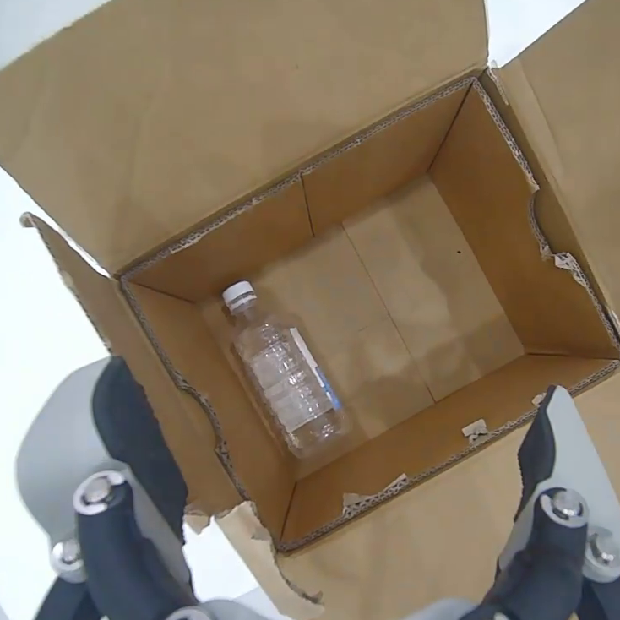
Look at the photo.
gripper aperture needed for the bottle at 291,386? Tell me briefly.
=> Roughly 2.5 in.
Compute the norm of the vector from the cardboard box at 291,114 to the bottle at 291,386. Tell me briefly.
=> roughly 8.9 in
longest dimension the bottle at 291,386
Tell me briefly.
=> close to 7.2 in
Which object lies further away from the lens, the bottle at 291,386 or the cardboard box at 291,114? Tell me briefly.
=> That would be the bottle.
